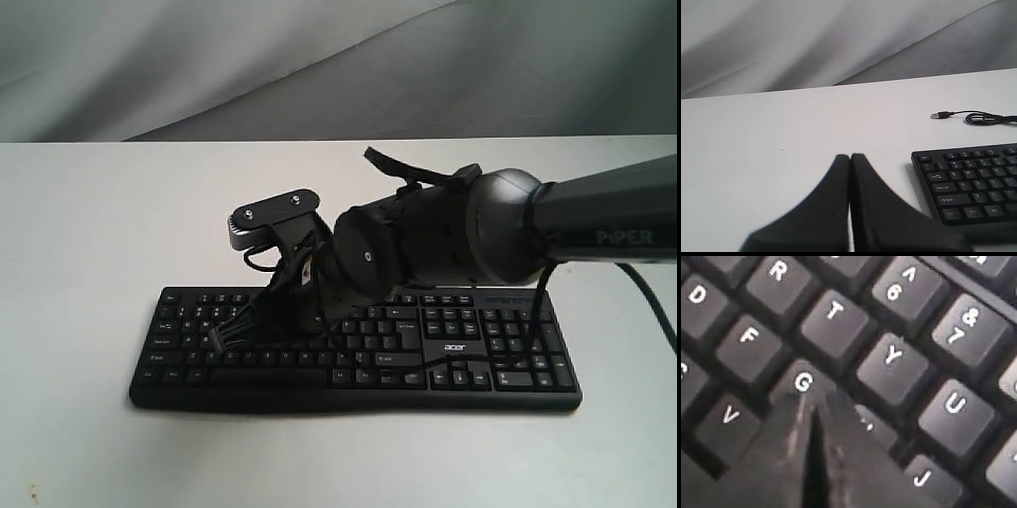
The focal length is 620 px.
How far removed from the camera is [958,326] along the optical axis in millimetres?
156

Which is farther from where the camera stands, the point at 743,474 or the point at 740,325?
the point at 740,325

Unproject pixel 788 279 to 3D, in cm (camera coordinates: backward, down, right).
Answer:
(-16.2, -2.7, -1.6)

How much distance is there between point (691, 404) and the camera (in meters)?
0.164

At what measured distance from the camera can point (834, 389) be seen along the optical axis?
158 mm

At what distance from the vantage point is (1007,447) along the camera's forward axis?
152 millimetres

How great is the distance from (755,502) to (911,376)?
0.084 metres

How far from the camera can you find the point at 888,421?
15.8cm

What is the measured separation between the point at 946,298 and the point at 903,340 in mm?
16

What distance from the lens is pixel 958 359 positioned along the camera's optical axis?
0.155 meters

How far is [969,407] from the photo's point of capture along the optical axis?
0.154 metres

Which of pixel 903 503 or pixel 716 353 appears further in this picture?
pixel 716 353

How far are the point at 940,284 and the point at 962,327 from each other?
0.012 m

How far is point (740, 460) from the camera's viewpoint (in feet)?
0.296

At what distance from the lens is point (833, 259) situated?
0.161 meters

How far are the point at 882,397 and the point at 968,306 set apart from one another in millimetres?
31

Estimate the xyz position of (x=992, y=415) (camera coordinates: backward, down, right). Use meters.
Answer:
(-0.153, 0.008, 0.034)

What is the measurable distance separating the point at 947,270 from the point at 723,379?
0.066m

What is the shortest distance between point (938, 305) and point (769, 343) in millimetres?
45

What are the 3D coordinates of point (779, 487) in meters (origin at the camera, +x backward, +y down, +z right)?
(-0.082, 0.013, -0.009)
